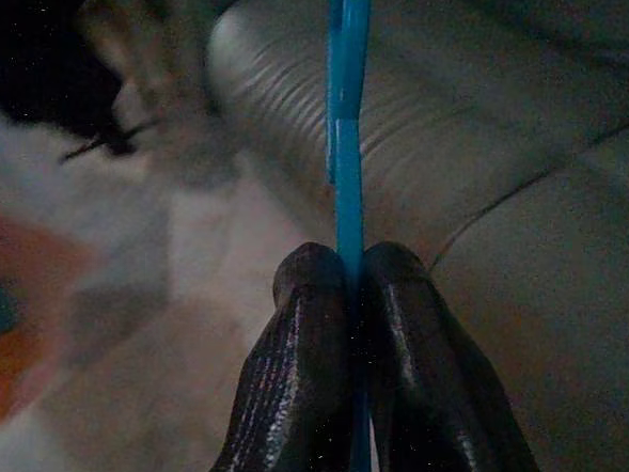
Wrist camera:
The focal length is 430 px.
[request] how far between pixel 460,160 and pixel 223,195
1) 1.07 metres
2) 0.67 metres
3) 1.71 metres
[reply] 2
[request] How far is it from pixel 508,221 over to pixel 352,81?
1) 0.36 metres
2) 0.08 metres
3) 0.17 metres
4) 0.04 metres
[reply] 1
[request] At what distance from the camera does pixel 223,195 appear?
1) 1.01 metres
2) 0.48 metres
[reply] 1
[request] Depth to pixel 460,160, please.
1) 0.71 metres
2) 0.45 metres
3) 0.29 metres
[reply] 2
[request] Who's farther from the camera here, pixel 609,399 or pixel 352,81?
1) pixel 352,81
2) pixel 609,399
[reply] 2
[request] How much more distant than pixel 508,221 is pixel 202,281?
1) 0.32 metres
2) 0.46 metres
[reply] 2
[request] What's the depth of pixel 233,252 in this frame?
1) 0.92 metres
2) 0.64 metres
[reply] 1
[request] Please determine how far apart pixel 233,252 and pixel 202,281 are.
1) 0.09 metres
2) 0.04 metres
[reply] 1
